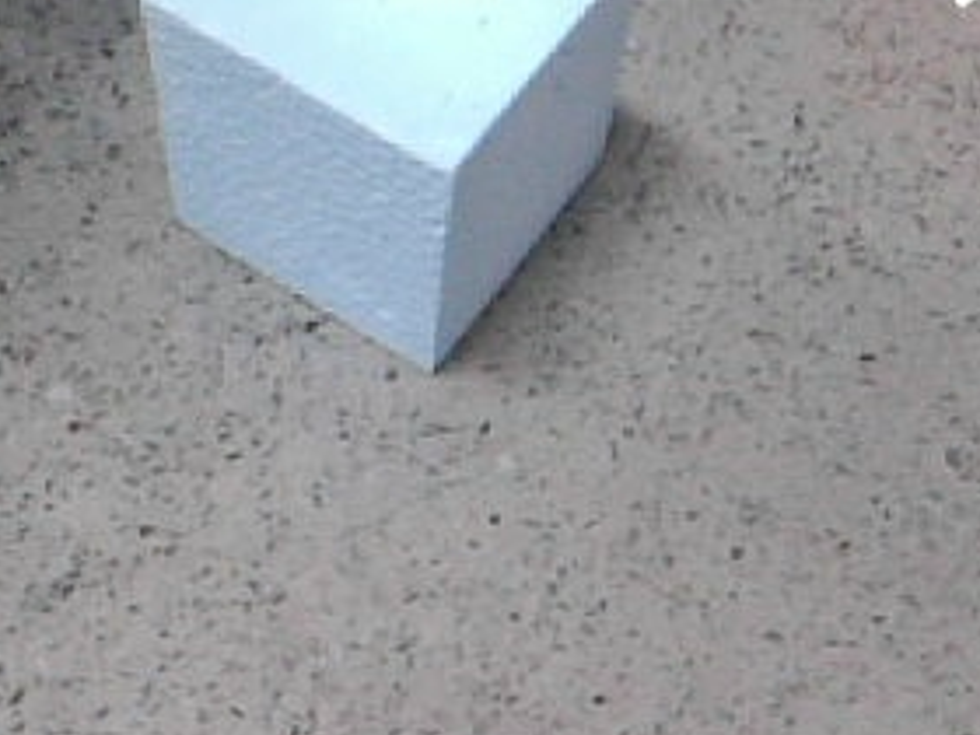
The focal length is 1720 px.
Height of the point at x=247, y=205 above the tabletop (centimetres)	2
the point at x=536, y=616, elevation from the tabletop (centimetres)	0
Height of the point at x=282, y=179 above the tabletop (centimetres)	3
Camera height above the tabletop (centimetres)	27
